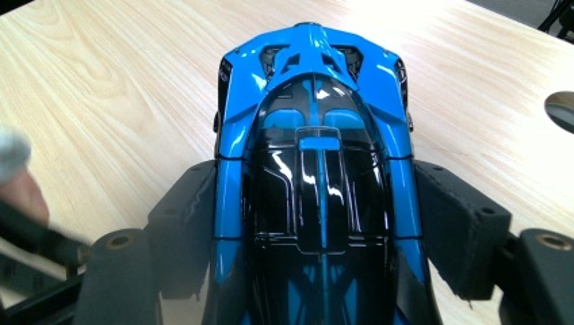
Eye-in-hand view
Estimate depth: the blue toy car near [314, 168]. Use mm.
79 mm

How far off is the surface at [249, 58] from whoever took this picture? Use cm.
9.5 cm

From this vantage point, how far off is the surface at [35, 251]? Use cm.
11.0 cm

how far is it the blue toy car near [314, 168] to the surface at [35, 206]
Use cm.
11.2 cm

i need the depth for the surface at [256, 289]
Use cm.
7.8 cm

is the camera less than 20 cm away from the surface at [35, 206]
yes

